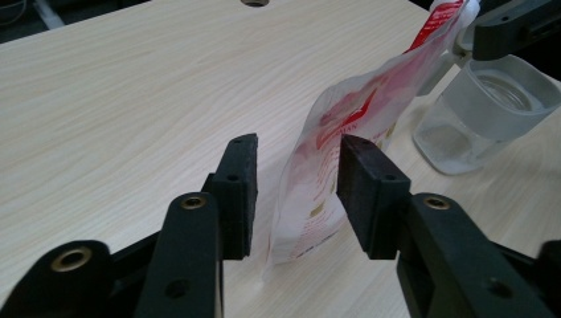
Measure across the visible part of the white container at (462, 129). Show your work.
Actual size ≈ 7.8 cm
Edges: (454, 79), (509, 143)
Size in the image = √((509 − 454)² + (143 − 79)²) = 84 px
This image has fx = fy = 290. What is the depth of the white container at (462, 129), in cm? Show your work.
Depth = focal length × actual size ÷ size in the image = 290 × 7.8 ÷ 84 = 26.9 cm
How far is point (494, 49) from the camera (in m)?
0.154
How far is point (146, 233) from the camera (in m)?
0.247
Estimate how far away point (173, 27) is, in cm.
41.4
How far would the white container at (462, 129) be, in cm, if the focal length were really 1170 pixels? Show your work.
Depth = focal length × actual size ÷ size in the image = 1170 × 7.8 ÷ 84 = 108.6 cm
